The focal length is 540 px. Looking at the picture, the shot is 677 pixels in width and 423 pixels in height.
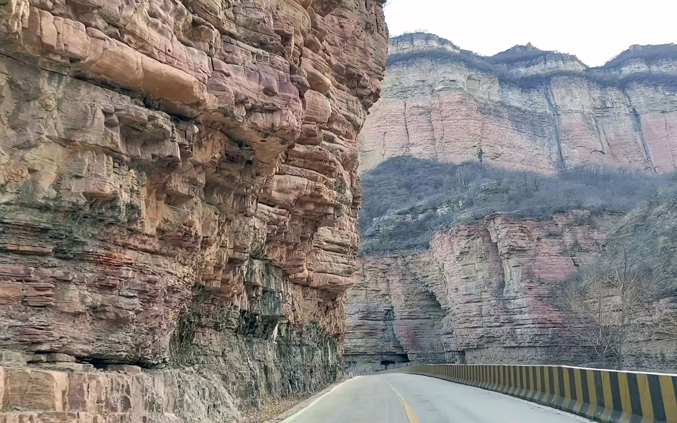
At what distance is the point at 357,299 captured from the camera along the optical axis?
187 ft

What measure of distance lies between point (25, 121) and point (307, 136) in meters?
8.39

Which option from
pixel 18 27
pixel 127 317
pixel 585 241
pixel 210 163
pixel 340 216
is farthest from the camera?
pixel 585 241

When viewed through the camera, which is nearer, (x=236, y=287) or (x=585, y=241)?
(x=236, y=287)

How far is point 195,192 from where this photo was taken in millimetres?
10398

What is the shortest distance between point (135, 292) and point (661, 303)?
31601 mm

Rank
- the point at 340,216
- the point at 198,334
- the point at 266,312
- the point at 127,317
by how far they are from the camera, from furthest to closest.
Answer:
the point at 340,216 > the point at 266,312 > the point at 198,334 > the point at 127,317

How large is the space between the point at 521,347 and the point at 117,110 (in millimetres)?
38866

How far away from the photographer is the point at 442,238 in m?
50.1

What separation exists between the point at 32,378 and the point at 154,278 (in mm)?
2971

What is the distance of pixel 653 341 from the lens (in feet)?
104

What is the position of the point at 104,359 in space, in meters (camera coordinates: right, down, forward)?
(-3.35, 2.11, 7.78)

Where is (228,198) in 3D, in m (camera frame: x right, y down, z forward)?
(-2.43, -0.29, 11.95)

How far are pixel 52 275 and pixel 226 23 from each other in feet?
19.2

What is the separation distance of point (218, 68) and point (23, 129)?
3938 mm

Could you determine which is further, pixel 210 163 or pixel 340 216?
pixel 340 216

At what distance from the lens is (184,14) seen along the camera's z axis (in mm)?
9117

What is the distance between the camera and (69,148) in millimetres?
7172

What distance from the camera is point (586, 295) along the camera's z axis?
37.6m

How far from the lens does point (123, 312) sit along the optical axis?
7.91 metres

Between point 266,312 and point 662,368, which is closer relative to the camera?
point 266,312

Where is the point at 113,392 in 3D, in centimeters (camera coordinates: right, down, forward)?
(-292, 235, 706)

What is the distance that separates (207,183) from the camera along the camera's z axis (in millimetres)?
11367
